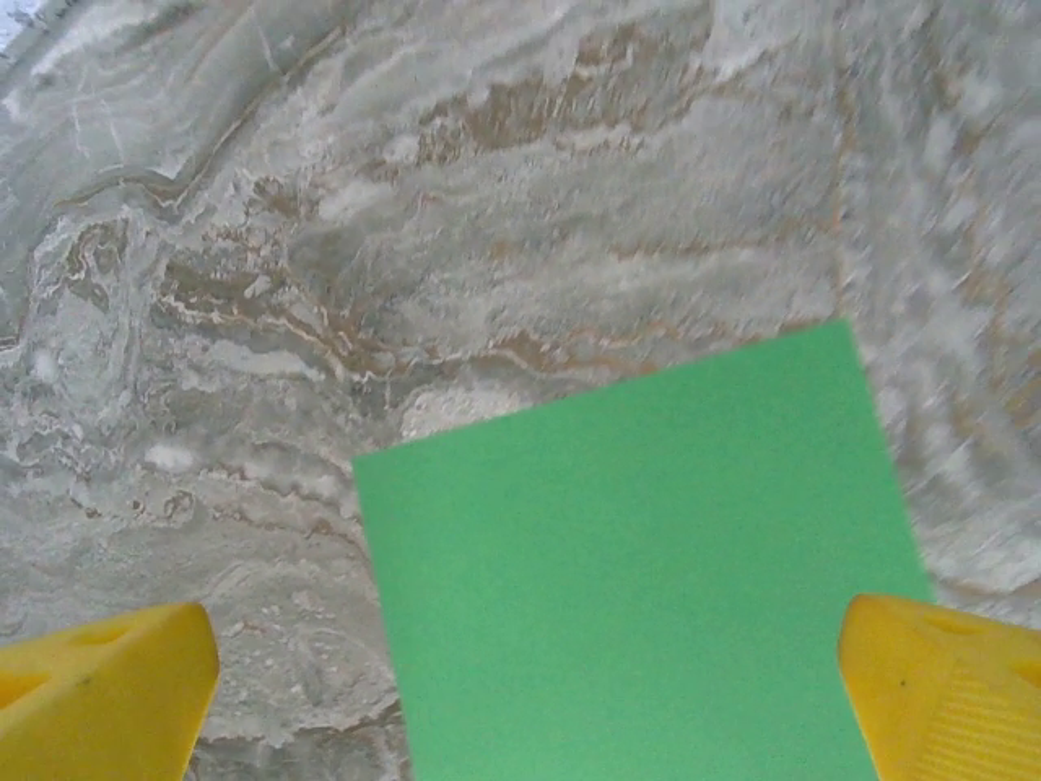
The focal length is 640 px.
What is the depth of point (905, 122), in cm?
19.6
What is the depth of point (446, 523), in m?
0.252
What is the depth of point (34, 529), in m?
0.350
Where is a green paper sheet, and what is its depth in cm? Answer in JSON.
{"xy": [620, 568], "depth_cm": 22.5}
